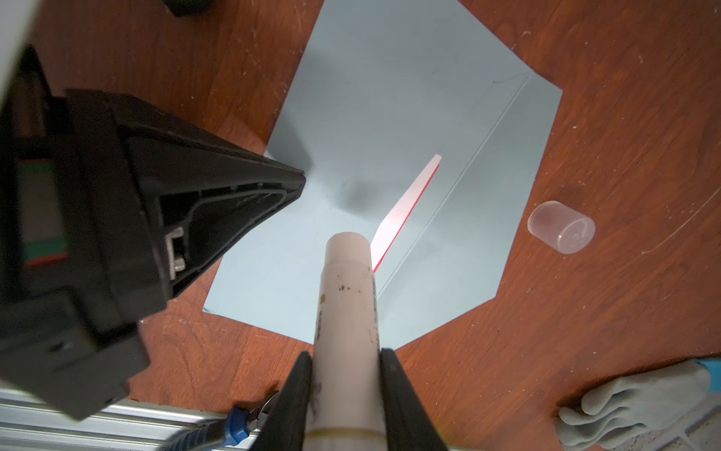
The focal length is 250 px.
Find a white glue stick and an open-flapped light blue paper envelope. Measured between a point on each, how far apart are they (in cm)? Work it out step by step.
White glue stick: at (347, 304), depth ≈ 9.2 cm
Open-flapped light blue paper envelope: at (389, 98), depth ≈ 13.4 cm
Difference across the image ≈ 9.2 cm
Depth difference = 13.4 - 9.2 = 4.2 cm
Distance = sqrt(difference across the image^2 + depth difference^2) = sqrt(9.2^2 + 4.2^2) = 10.1 cm
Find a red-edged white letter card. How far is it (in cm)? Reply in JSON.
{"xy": [409, 195], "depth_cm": 15.9}
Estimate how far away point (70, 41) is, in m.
0.112
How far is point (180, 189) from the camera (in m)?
0.079
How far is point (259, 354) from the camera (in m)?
0.204
